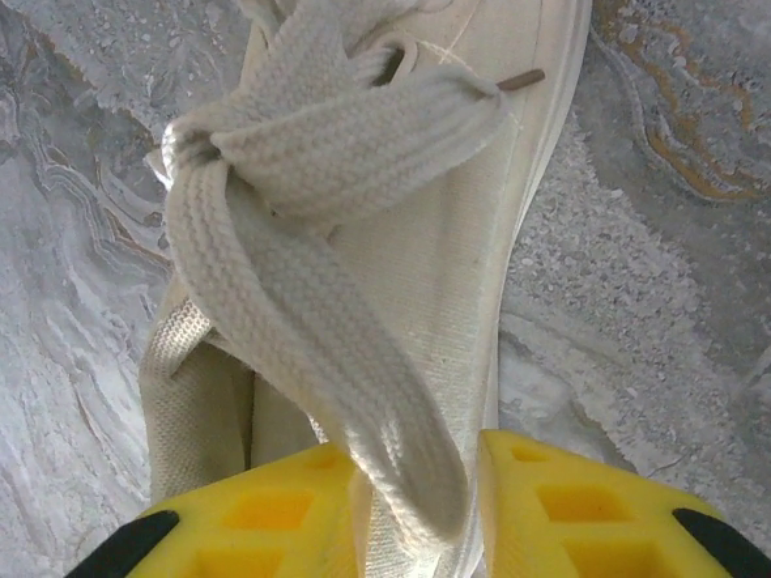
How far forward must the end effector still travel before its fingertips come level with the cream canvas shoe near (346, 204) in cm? 1.1 centimetres
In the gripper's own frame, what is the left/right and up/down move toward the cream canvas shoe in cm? 1.3 centimetres left, then 4.5 centimetres up
